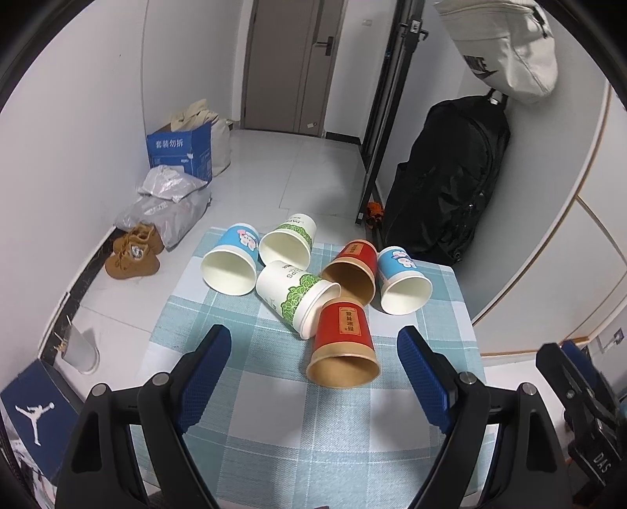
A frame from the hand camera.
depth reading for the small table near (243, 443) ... 175 millimetres.
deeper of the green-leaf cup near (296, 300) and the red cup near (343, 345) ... The green-leaf cup.
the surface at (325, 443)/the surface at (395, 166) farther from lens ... The surface at (395, 166).
